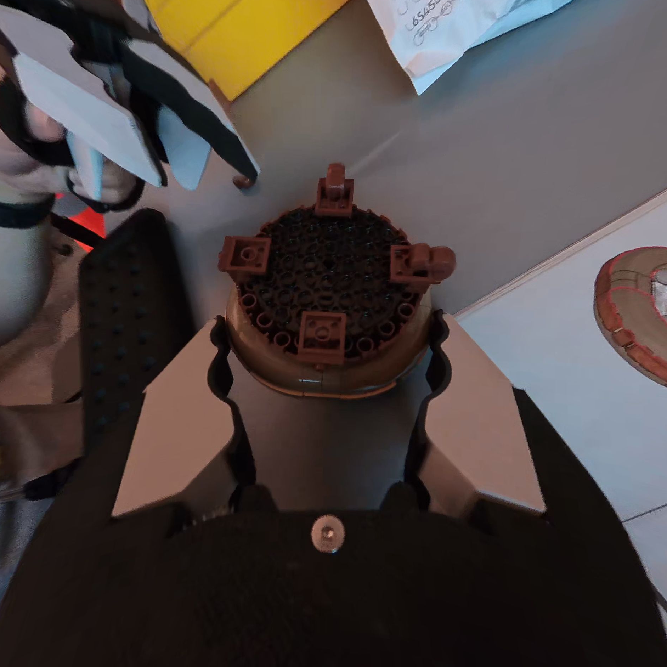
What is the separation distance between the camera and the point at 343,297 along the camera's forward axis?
4.37 inches

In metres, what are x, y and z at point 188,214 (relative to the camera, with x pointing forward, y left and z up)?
(0.255, 0.130, 0.107)

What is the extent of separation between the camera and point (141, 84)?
0.514 feet

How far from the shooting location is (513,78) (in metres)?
0.175

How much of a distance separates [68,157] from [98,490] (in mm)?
182

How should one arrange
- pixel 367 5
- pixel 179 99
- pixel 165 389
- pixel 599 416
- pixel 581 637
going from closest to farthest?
1. pixel 581 637
2. pixel 165 389
3. pixel 599 416
4. pixel 179 99
5. pixel 367 5

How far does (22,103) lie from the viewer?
0.420ft

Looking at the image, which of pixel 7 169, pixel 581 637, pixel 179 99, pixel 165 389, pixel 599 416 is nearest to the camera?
pixel 581 637

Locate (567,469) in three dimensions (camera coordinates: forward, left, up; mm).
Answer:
(64, -53, -31)

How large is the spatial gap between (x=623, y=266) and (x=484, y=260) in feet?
0.181

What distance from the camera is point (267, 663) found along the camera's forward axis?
3.7cm

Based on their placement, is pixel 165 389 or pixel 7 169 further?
pixel 7 169

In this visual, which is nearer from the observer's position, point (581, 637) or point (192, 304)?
point (581, 637)

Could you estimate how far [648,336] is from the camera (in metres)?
0.117

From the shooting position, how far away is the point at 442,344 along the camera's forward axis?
10.6 centimetres

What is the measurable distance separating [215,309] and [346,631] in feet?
0.664

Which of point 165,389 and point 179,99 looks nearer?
point 165,389

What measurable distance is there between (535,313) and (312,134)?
0.206 m

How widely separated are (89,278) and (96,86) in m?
0.182

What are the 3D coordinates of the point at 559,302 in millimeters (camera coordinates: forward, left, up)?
(132, -105, 14)

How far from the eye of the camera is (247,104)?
0.889 ft

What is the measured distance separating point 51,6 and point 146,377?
0.191 meters

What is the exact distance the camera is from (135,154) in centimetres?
11.4
